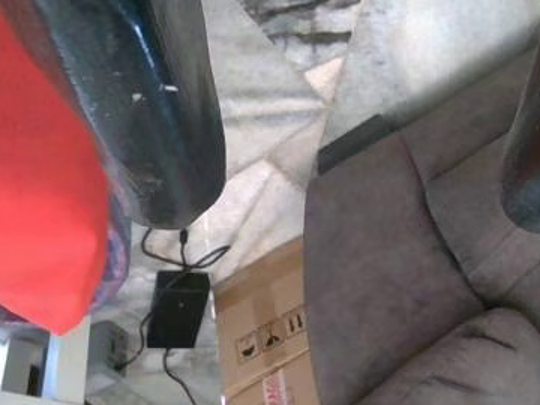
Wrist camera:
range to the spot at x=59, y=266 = 36 cm.
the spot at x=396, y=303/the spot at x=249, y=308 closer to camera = The spot at x=396, y=303.
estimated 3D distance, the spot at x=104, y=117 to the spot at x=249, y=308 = 107 cm.
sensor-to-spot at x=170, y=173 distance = 8 cm.
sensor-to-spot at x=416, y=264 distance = 73 cm.
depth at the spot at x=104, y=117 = 7 cm.
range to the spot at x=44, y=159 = 34 cm.
